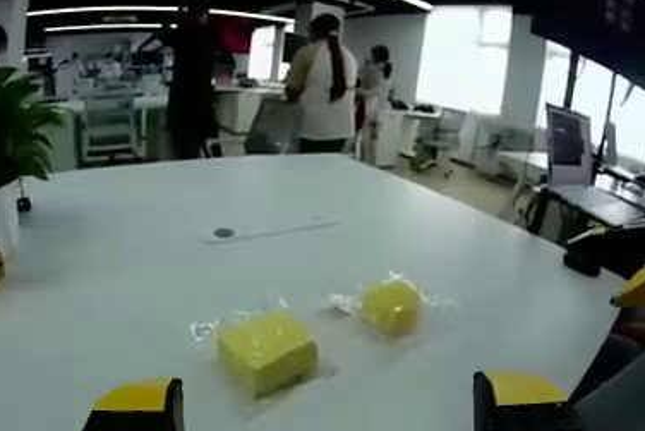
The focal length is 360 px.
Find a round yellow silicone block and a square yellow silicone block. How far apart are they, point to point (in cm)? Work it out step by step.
Round yellow silicone block: pixel (391, 304), depth ≈ 44.9 cm
Square yellow silicone block: pixel (270, 349), depth ≈ 34.7 cm
Difference across the image ≈ 14.2 cm
Depth difference = 44.9 - 34.7 = 10.2 cm
Distance = √(difference across the image² + depth difference²) = √(14.2² + 10.2²) = 17.5 cm
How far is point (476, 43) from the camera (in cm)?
486.2
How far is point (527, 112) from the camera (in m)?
4.396
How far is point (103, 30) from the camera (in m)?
4.684
